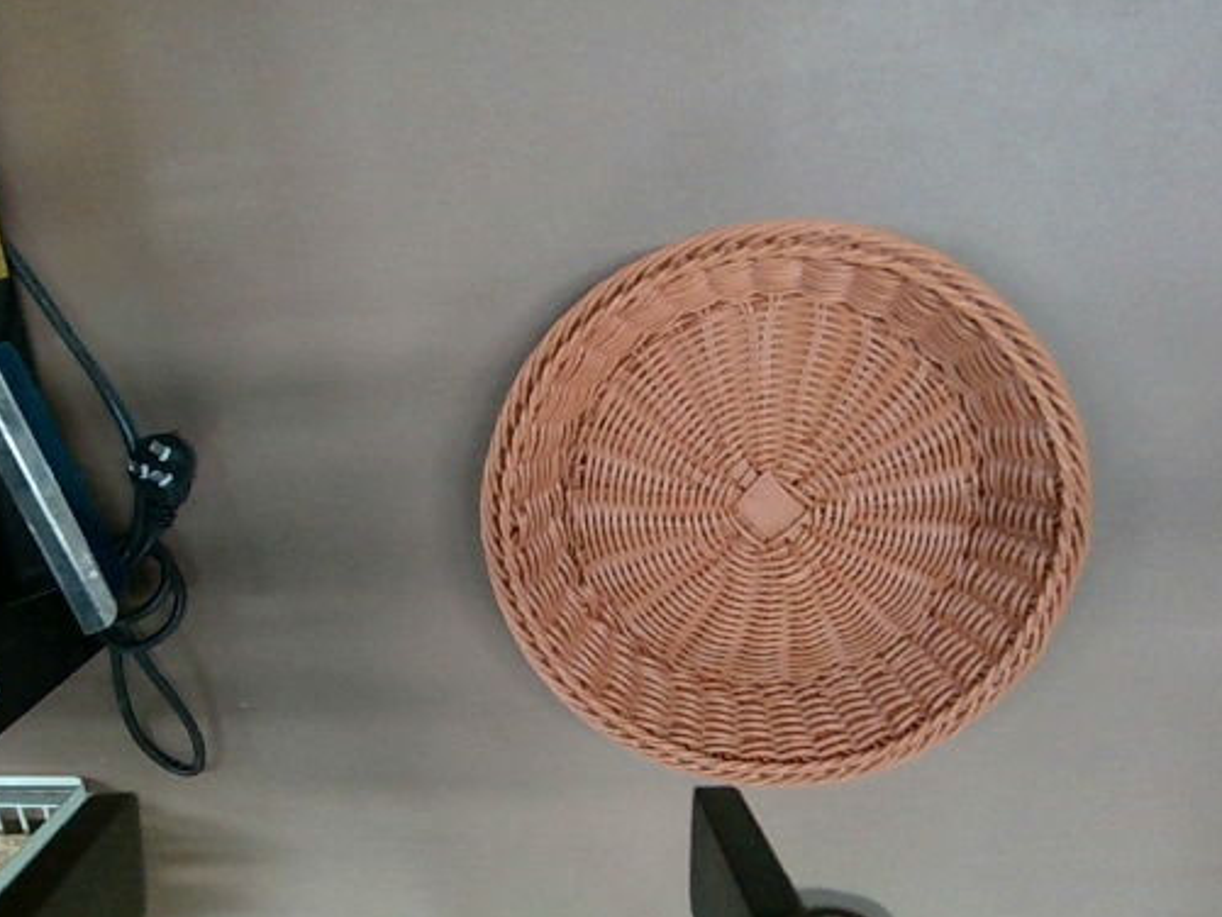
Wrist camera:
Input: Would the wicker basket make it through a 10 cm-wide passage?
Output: no
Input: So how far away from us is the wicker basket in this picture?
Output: around 50.4 cm
